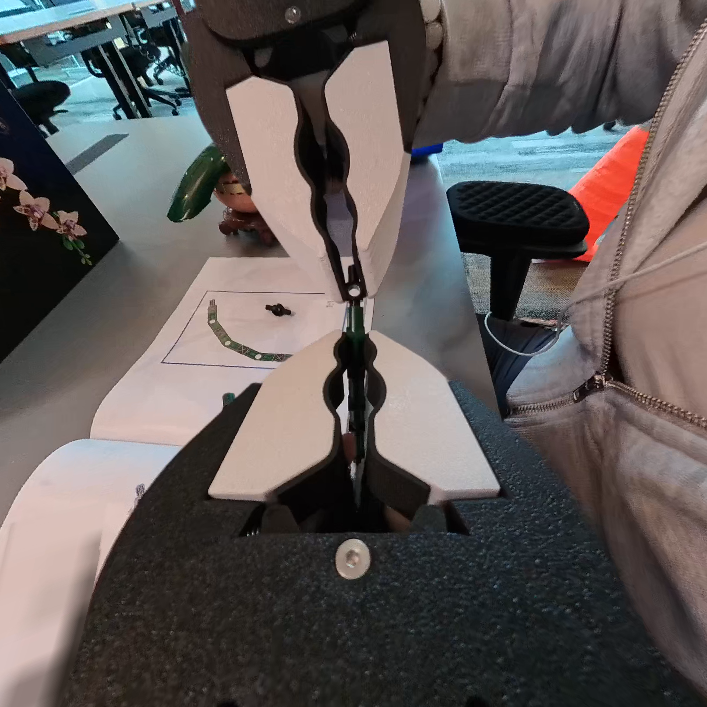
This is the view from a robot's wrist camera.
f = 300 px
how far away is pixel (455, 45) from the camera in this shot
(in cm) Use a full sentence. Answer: From the viewpoint of this photo, pixel (455, 45) is 18.8 centimeters away.
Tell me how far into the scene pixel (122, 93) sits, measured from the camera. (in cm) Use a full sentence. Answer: The camera is separated from pixel (122, 93) by 237.5 centimeters.
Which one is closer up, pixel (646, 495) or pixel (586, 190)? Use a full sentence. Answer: Weighing pixel (646, 495) against pixel (586, 190) for camera distance, the nearer is pixel (646, 495).
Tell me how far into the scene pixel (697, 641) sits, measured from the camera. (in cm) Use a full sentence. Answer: The camera is separated from pixel (697, 641) by 11.0 centimeters.
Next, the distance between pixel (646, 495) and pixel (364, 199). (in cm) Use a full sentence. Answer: In the real scene, pixel (646, 495) and pixel (364, 199) are separated by 16.2 centimeters, point to point.
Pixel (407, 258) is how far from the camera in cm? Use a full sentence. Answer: The range from the camera to pixel (407, 258) is 28.4 centimeters.
